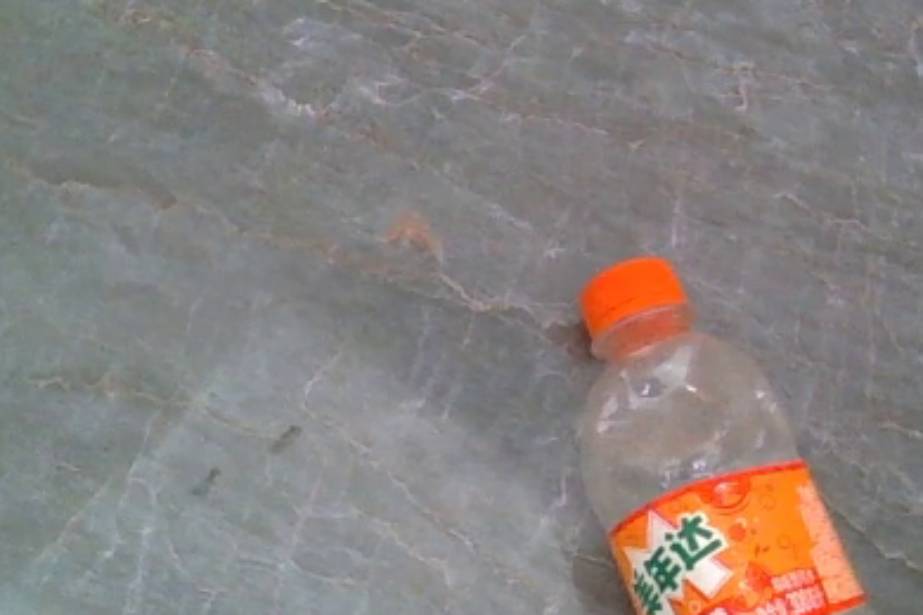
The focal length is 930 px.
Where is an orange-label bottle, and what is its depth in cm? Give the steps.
Position in the image: (730, 564)
Opposite edges: (635, 601), (830, 522)
Span in the image = √((830 - 635)² + (601 - 522)²) = 210 px
Real span ≈ 5.4 cm
Depth = focal length × real span / span in the image = 930 × 5.4 / 210 = 23.9 cm
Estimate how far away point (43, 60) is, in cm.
27.5
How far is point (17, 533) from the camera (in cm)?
23.2
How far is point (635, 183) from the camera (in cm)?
31.8
